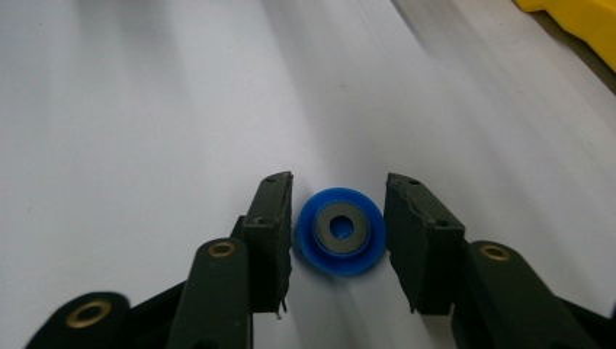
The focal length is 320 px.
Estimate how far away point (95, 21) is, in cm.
15.4
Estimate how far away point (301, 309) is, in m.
0.101
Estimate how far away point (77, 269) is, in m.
0.104
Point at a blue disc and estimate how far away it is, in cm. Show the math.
Pixel: (340, 236)
Opposite edges: (340, 188), (340, 274)
Span in the image = 274 - 188 = 86 px
Physical span ≈ 2.9 cm
Distance from the camera = focal length × physical span / span in the image = 320 × 2.9 / 86 = 10.8 cm
